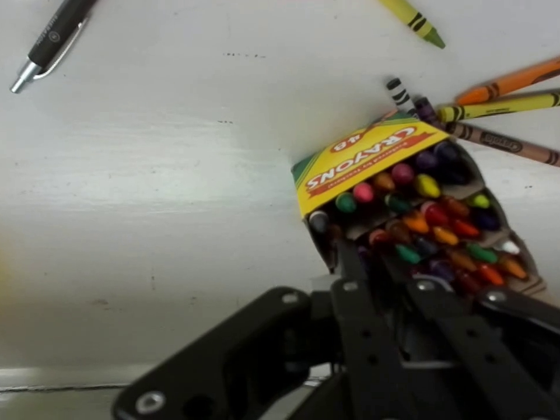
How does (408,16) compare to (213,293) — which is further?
(213,293)

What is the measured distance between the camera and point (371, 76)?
0.250m

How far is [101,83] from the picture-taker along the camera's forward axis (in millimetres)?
248

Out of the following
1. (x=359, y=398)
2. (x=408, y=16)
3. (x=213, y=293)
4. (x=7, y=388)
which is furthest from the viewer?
(x=7, y=388)

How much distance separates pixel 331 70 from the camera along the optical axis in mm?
248

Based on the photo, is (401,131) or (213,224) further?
(213,224)

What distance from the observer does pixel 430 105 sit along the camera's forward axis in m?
0.253

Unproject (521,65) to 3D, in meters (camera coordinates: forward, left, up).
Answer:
(0.250, -0.142, 0.085)

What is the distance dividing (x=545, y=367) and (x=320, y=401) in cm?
6.3

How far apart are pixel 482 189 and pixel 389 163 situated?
0.124ft

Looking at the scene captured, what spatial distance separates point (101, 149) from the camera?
261mm

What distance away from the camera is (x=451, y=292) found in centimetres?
12.3

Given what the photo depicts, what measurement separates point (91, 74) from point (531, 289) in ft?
0.797

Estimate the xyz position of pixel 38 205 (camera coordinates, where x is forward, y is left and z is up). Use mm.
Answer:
(273, 152, 3)

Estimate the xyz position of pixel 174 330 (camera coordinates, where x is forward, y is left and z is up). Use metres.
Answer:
(0.311, 0.076, -0.087)

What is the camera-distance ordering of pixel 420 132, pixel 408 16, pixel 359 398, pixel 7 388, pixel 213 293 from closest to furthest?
pixel 359 398, pixel 420 132, pixel 408 16, pixel 213 293, pixel 7 388

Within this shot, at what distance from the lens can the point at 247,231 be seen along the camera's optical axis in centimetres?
28.4

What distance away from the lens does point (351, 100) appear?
255 millimetres

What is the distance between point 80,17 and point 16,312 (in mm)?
203

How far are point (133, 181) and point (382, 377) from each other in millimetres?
223

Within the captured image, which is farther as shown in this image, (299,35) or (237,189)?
(237,189)

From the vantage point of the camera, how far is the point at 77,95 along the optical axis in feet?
0.819

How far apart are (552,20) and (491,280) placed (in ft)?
0.573
